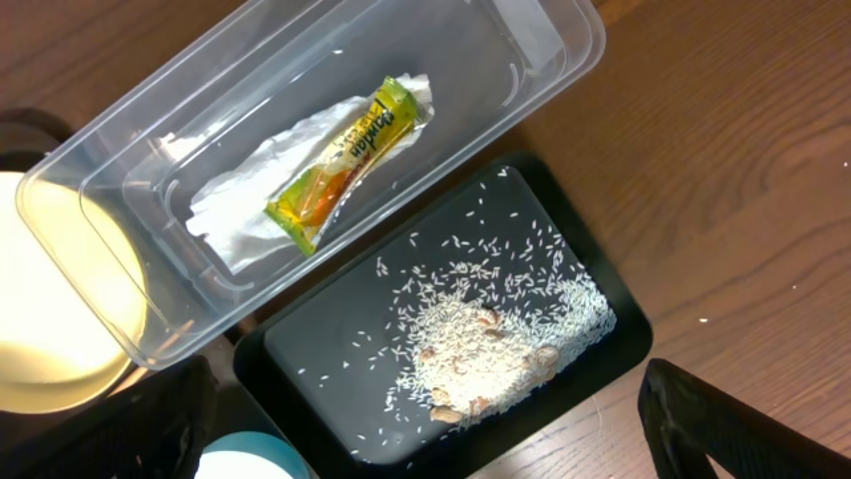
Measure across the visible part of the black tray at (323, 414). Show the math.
Real span ≈ 20.1 cm
Edges: (374, 245), (510, 447)
Apparent span = sqrt((510 - 374)^2 + (447 - 245)^2) = 244 px
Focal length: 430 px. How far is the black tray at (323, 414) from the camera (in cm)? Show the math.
Depth = focal length * real span / apparent span = 430 * 20.1 / 244 = 35.4 cm
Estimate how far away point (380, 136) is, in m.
0.299
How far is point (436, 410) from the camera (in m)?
0.360
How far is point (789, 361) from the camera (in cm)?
36.1
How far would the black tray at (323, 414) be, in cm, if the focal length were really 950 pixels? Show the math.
Depth = focal length * real span / apparent span = 950 * 20.1 / 244 = 78.3 cm
